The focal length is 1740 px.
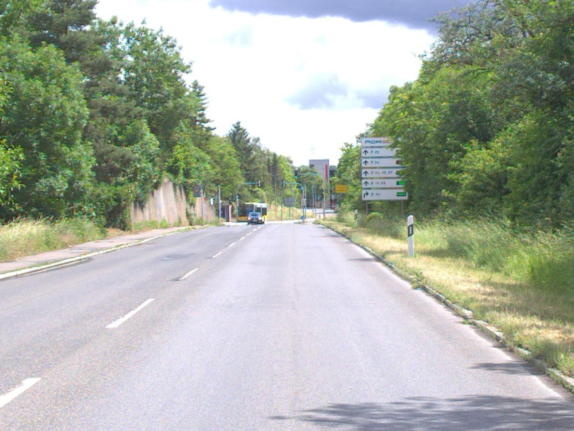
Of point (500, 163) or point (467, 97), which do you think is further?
point (467, 97)

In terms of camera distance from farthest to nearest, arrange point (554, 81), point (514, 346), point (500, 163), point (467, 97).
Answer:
point (467, 97)
point (500, 163)
point (554, 81)
point (514, 346)

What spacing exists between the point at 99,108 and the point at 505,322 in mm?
45593

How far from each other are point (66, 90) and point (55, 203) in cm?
519

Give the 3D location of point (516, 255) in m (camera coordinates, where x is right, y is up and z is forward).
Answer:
(4.71, -0.81, 35.66)

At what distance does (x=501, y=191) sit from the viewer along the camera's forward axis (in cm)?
5832

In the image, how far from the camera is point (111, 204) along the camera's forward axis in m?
77.5

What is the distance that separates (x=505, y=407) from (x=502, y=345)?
5.39 metres

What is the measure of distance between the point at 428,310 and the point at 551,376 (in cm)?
896

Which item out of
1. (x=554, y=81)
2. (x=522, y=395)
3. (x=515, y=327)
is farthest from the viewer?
(x=554, y=81)

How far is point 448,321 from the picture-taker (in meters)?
21.9

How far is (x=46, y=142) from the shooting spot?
208 feet

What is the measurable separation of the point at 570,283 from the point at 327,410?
14.6 metres

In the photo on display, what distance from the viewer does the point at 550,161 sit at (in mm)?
44366

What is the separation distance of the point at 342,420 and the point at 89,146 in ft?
176

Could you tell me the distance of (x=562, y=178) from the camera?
144 feet

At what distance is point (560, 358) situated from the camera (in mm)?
15688

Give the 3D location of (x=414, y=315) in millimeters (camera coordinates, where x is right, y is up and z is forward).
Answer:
(1696, -1319, 23149)

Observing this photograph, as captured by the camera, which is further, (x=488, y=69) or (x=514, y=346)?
(x=488, y=69)

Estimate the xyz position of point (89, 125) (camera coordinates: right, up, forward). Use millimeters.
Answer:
(-7321, 3334, 64852)

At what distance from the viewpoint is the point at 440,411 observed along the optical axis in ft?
42.3

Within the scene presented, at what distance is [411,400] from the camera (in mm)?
13359

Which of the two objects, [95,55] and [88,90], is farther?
[95,55]
